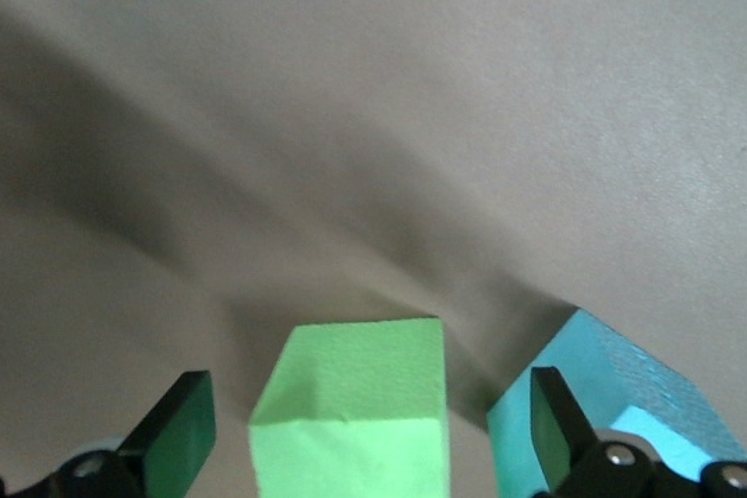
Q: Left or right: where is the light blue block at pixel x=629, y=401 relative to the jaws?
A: Right
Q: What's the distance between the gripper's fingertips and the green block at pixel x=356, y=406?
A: Approximately 1.3 cm
